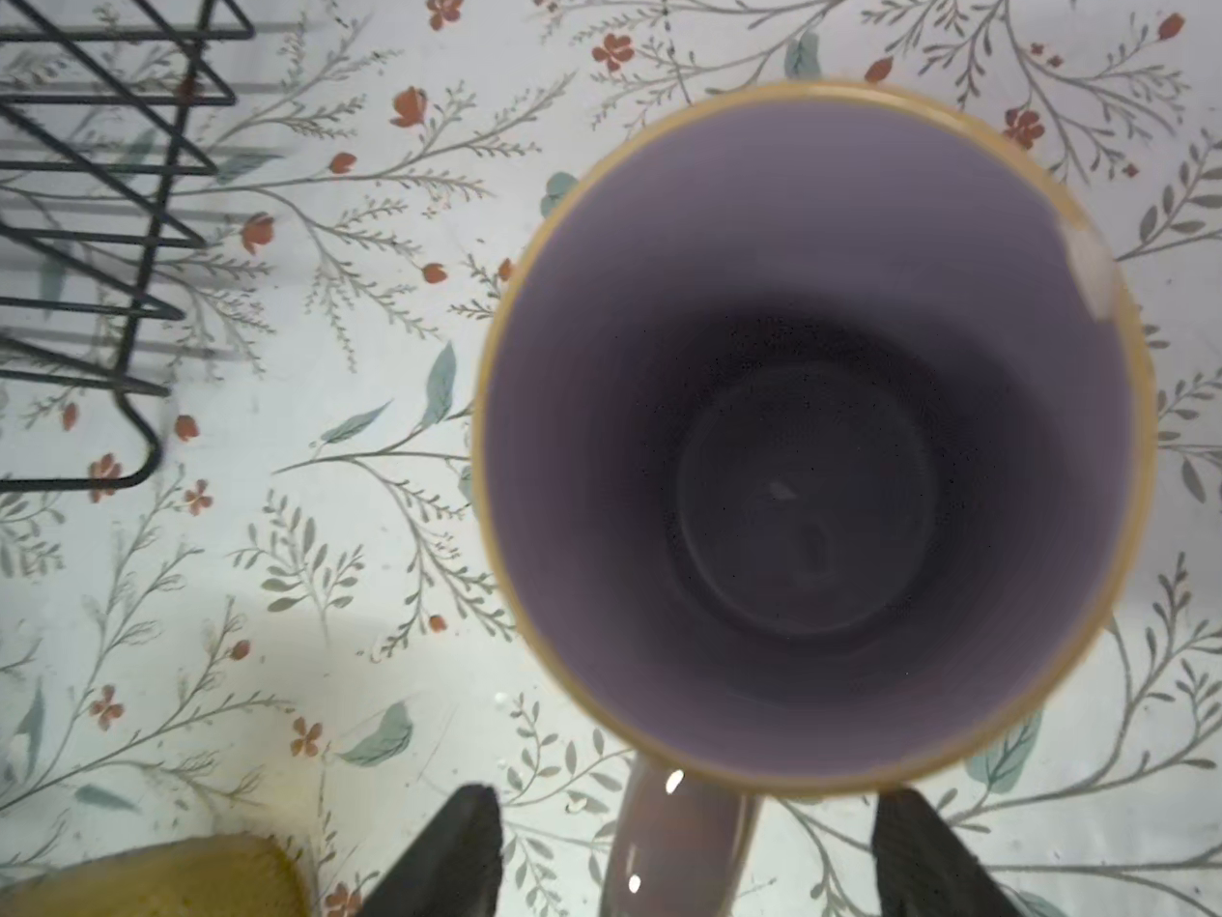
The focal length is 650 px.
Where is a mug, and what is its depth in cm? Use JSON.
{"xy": [813, 452], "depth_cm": 18.9}
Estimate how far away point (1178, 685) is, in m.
0.170
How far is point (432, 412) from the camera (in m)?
0.225
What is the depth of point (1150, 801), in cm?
16.7
